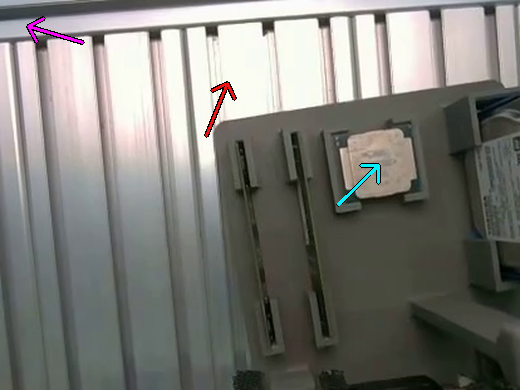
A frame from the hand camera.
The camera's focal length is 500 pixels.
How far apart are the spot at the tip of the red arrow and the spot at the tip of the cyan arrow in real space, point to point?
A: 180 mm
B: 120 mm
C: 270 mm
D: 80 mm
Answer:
B
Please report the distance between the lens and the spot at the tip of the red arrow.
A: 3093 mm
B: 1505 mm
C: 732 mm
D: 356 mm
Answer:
D
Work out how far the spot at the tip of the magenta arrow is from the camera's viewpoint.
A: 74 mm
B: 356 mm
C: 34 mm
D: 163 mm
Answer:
B
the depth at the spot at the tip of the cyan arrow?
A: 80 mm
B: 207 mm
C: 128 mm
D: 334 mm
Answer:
D
